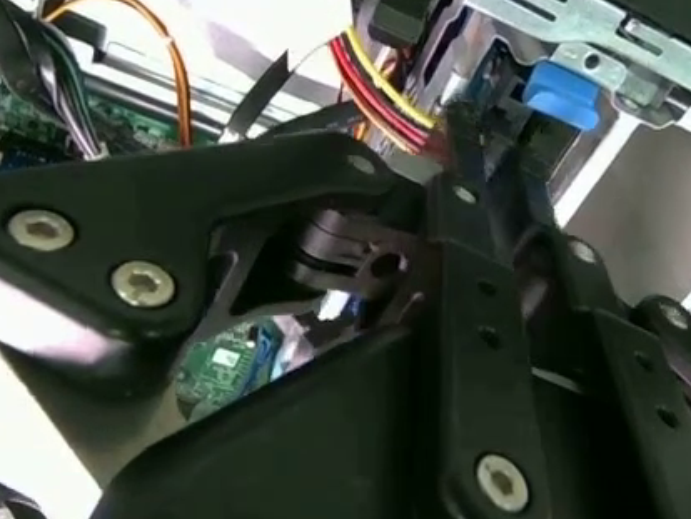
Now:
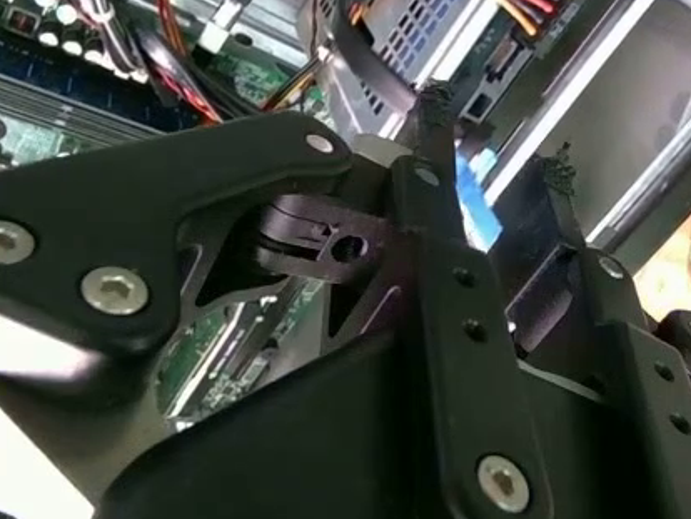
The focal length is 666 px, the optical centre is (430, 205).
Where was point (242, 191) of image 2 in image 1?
on the gripper
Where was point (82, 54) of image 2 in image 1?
hidden
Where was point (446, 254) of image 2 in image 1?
on the gripper
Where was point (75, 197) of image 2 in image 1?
on the gripper
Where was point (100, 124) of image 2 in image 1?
hidden
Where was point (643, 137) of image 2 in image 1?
[675, 286]
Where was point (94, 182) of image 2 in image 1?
on the gripper
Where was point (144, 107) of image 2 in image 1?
hidden
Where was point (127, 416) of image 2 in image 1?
on the gripper
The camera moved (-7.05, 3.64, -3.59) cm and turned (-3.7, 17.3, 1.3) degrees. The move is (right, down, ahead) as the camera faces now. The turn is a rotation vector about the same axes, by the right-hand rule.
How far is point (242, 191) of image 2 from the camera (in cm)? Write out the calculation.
Same point in image 1: it moves with the camera, so can't triangulate
Estimated depth ≈ 9.1 cm
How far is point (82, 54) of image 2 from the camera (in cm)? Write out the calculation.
Same point in image 1: hidden, so can't triangulate
Estimated depth ≈ 28.2 cm
